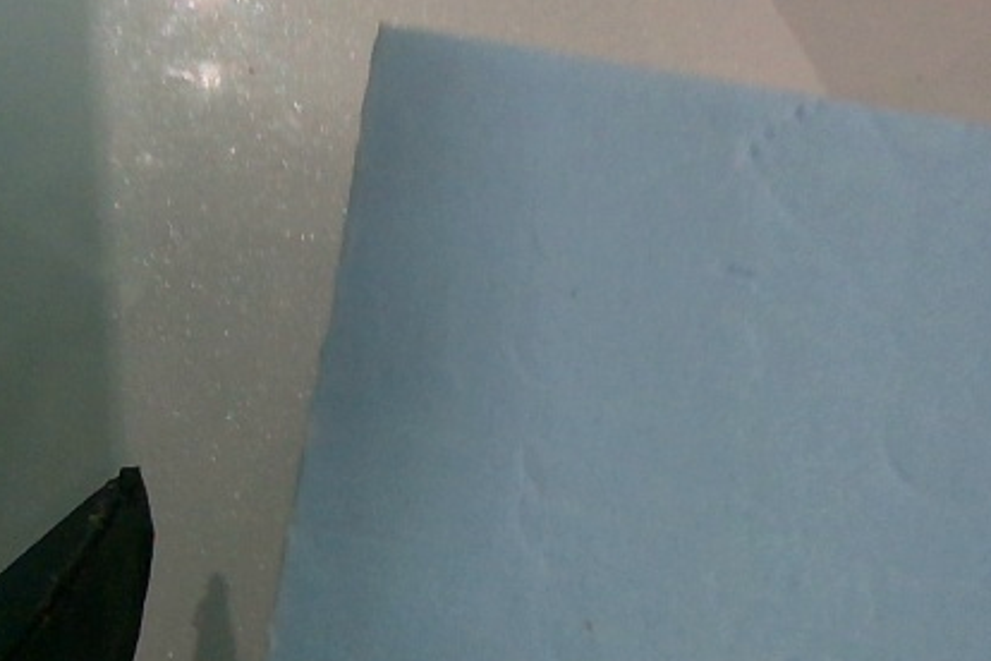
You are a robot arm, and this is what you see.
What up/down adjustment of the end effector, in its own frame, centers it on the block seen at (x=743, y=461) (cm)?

up 2.6 cm

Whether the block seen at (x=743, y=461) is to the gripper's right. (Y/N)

Y

